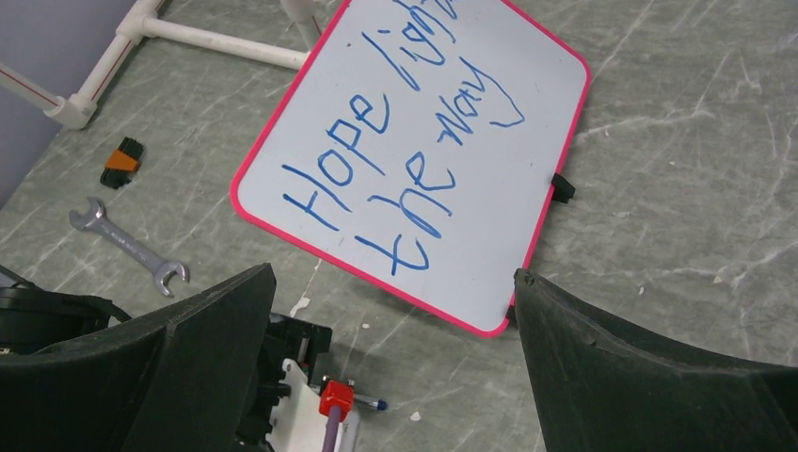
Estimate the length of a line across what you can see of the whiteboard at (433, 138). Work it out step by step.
Real size: about 27.8 cm
Endpoints: (300, 72), (550, 197)
Apparent size = sqrt((550 - 300)^2 + (197 - 72)^2) = 280 px
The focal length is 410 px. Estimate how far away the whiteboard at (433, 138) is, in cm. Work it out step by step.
Distance = focal length * real size / apparent size = 410 * 27.8 / 280 = 40.7 cm
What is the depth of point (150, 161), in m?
0.58
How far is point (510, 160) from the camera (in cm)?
42.4
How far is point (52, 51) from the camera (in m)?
0.62
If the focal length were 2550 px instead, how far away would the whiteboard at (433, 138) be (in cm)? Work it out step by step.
Distance = focal length * real size / apparent size = 2550 * 27.8 / 280 = 253.2 cm
